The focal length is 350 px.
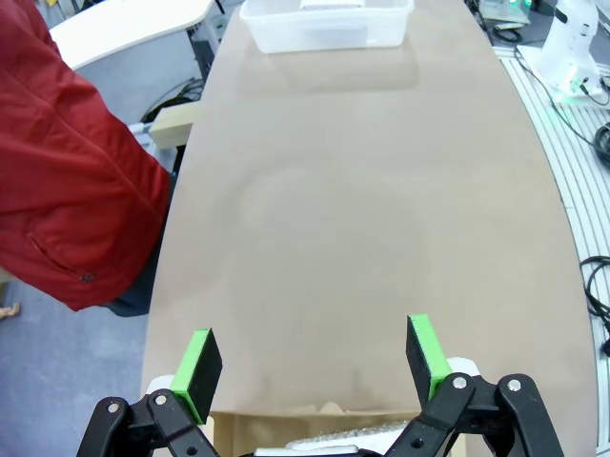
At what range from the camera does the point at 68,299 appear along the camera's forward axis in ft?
1.794

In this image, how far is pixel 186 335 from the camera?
415 mm

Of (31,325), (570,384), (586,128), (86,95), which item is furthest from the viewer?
(31,325)

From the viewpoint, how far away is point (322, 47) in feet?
2.010

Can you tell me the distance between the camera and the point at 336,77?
0.583 meters

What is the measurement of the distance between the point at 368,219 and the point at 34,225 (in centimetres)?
50.6

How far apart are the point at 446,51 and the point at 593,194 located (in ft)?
1.436

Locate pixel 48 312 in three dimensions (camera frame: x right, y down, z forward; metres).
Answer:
(-1.436, 0.435, 1.502)

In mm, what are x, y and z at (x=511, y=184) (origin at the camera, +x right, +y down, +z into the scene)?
(300, -74, 445)

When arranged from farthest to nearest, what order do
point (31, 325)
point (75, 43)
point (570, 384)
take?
point (31, 325)
point (75, 43)
point (570, 384)

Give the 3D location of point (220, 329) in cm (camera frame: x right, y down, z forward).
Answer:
(-10.9, 12.0, 41.3)

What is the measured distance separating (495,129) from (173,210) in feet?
1.733

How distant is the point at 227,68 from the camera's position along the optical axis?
642 mm

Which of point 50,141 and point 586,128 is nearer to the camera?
point 50,141

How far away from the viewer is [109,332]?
4.650ft

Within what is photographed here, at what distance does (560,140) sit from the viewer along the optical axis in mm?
626

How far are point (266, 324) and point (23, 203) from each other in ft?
1.307

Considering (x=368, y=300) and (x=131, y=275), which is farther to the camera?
(x=131, y=275)

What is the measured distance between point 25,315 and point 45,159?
180.3 cm

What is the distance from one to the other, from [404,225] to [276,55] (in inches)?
17.43

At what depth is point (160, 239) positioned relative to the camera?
703 millimetres

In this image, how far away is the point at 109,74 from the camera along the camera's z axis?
2375 millimetres

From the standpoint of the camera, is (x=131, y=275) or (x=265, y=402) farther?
(x=131, y=275)
